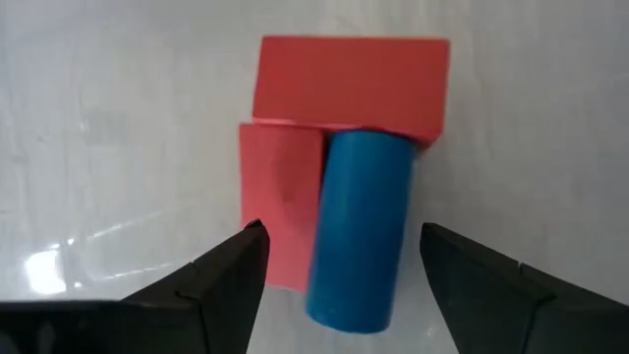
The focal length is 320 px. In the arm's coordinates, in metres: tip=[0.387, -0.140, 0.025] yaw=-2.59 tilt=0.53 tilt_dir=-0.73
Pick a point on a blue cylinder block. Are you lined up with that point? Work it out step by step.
Blue cylinder block: at (359, 236)
Where the gripper would land: (346, 235)
Error right in the image ≈ 0.005 m
Error up in the image ≈ 0.000 m
Image right, in the arm's axes = (cos(yaw), sin(yaw)) = (cos(-2.59), sin(-2.59)) = (-0.852, -0.524)
Image up, in the arm's axes = (-sin(yaw), cos(yaw)) = (0.524, -0.852)
Move = error right × image right + error up × image up = 0.005 × (-0.852, -0.524) + 0.000 × (0.524, -0.852) = (-0.004, -0.003) m
New position = tip + move = (0.387, -0.140) + (-0.004, -0.003) = (0.383, -0.143) m
Distance to move = √((-0.004)² + (-0.003)²) = 0.005 m
Lined up (within 0.02 m)? 0.005 < 0.02, so yes
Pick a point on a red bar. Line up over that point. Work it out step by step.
Red bar: at (280, 198)
Where the gripper would land: (346, 235)
Error right in the image ≈ -0.024 m
Error up in the image ≈ 0.014 m
Image right, in the arm's axes = (cos(yaw), sin(yaw)) = (cos(-2.59), sin(-2.59)) = (-0.852, -0.524)
Image up, in the arm's axes = (-sin(yaw), cos(yaw)) = (0.524, -0.852)
Move = error right × image right + error up × image up = -0.024 × (-0.852, -0.524) + 0.014 × (0.524, -0.852) = (0.028, 0.001) m
New position = tip + move = (0.387, -0.140) + (0.028, 0.001) = (0.415, -0.139) m
Distance to move = √(0.028² + 0.001²) = 0.028 m
Lined up before the move (within 0.02 m)? 0.028 ≥ 0.02, so no
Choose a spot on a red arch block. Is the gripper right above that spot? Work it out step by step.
Red arch block: at (349, 83)
Where the gripper would land: (346, 235)
Error right in the image ≈ 0.003 m
Error up in the image ≈ 0.049 m
Image right, in the arm's axes = (cos(yaw), sin(yaw)) = (cos(-2.59), sin(-2.59)) = (-0.852, -0.524)
Image up, in the arm's axes = (-sin(yaw), cos(yaw)) = (0.524, -0.852)
Move = error right × image right + error up × image up = 0.003 × (-0.852, -0.524) + 0.049 × (0.524, -0.852) = (0.023, -0.043) m
New position = tip + move = (0.387, -0.140) + (0.023, -0.043) = (0.410, -0.183) m
Distance to move = √(0.023² + (-0.043)²) = 0.049 m
Lined up (within 0.02 m)? 0.049 ≥ 0.02, so no
